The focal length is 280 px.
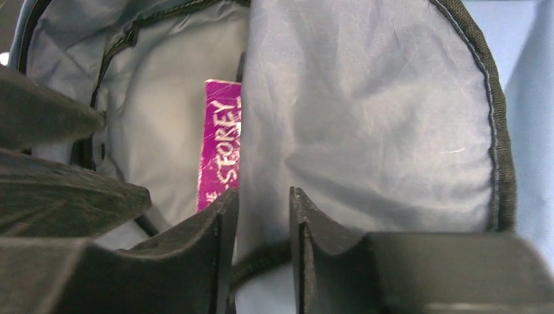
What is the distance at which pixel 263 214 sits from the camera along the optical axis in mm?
180

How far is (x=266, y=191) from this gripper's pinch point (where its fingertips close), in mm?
33

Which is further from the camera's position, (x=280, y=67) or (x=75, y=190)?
(x=280, y=67)

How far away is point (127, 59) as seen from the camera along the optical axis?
278mm

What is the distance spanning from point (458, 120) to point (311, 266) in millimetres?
147

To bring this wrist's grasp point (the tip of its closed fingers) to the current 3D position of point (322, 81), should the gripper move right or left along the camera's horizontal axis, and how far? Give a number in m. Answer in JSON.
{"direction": "right", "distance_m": 0.037}

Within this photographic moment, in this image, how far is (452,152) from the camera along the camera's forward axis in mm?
169

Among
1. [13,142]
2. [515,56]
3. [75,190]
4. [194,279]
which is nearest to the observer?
[194,279]

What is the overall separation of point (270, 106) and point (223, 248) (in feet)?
0.334

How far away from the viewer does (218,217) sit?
0.106 metres

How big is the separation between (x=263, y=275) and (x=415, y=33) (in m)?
0.180

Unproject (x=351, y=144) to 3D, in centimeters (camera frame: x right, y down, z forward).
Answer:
(4.7, -1.0, 18.2)

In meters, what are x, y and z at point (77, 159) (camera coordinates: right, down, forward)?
(-0.192, -0.001, 0.268)

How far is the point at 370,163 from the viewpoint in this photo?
0.585 feet

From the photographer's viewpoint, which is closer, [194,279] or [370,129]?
[194,279]

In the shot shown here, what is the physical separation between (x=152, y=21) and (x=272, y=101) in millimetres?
178

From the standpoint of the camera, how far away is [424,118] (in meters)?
0.174

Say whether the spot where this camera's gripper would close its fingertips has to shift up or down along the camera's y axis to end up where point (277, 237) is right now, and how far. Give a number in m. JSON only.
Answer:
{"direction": "down", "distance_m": 0.031}

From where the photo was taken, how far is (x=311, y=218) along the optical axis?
9.8 cm

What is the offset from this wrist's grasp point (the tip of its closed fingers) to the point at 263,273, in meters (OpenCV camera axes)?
(-0.001, 0.052, 0.023)

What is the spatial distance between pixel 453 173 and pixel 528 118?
0.289 feet

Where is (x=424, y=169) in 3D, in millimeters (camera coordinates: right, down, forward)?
(88, 5, 168)

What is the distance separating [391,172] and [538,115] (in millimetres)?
122

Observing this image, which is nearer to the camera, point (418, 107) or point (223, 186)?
point (418, 107)

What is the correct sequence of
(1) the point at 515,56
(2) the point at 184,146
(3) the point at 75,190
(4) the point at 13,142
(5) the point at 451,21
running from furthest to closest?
(2) the point at 184,146 → (1) the point at 515,56 → (5) the point at 451,21 → (4) the point at 13,142 → (3) the point at 75,190

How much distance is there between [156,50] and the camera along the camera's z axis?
274 millimetres

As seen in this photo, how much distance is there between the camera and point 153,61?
0.273 meters
